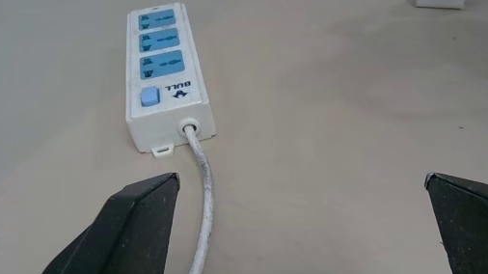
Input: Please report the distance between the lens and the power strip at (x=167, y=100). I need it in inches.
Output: 9.6 inches
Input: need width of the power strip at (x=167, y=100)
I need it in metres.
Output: 0.052 metres
